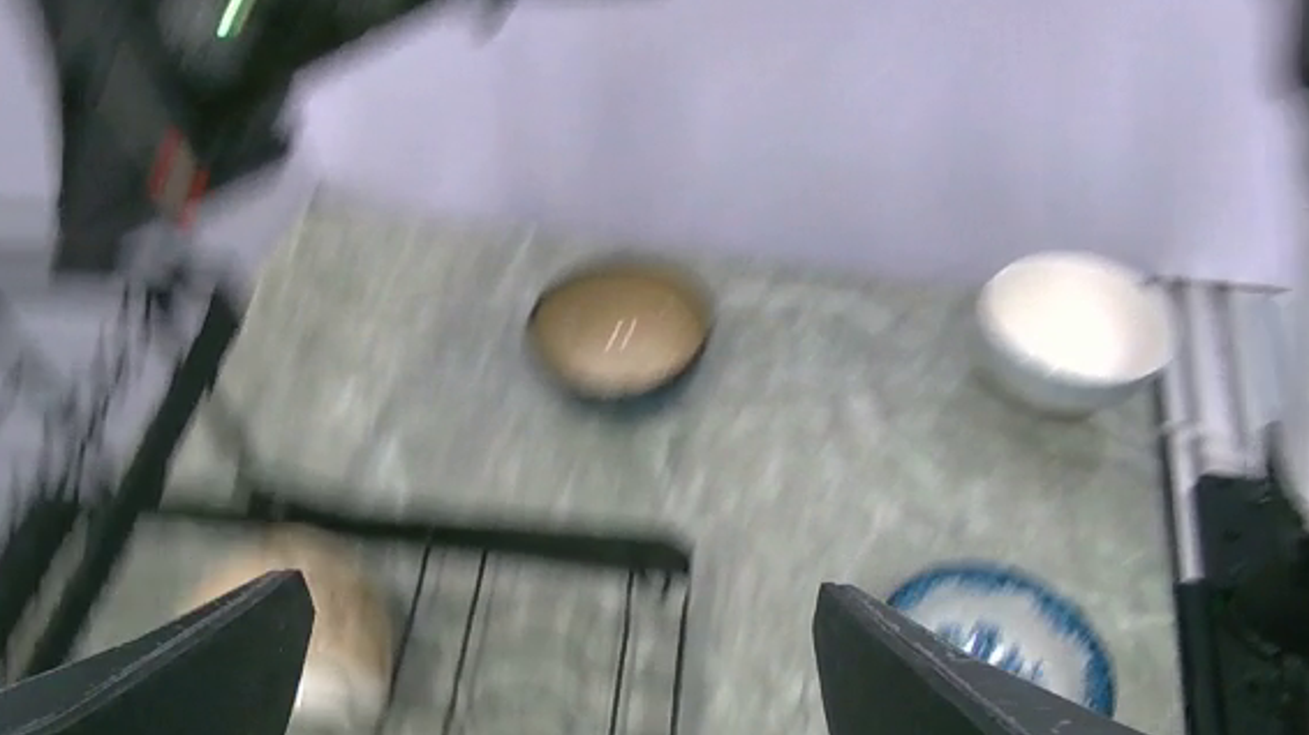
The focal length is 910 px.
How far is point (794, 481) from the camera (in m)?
0.601
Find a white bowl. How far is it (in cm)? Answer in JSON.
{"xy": [1074, 329], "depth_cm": 58.7}
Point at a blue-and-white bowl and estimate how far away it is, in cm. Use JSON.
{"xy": [997, 613], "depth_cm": 50.2}
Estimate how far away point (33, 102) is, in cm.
54.2
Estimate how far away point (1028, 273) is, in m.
0.612
